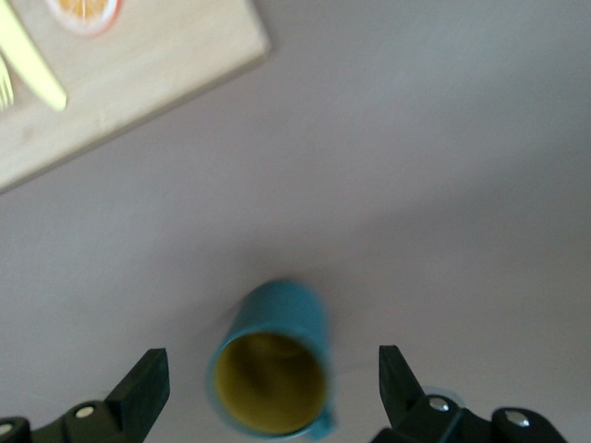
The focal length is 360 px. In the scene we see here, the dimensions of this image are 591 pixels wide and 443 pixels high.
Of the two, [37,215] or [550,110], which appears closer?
[550,110]

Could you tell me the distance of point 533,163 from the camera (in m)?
0.28

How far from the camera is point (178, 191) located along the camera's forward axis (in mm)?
305

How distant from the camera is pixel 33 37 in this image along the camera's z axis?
268 millimetres

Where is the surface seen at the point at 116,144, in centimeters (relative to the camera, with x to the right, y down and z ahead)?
(-15.3, -6.6, 29.9)

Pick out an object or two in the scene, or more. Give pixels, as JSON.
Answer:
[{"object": "cup", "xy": [274, 365]}]

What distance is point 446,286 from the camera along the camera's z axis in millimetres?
305

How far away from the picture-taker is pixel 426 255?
30.2cm

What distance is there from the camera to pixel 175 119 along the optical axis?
0.29 metres

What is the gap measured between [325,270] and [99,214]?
8.03 inches

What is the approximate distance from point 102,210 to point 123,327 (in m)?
0.11

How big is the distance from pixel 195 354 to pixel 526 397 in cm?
30.1

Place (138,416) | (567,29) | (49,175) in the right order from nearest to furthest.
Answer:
(138,416) < (567,29) < (49,175)

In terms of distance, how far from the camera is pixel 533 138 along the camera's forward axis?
0.921ft

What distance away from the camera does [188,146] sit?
29.8 cm

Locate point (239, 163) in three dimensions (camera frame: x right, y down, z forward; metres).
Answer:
(-0.049, -0.049, 0.298)

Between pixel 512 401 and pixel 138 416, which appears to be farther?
pixel 512 401

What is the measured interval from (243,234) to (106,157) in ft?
0.44
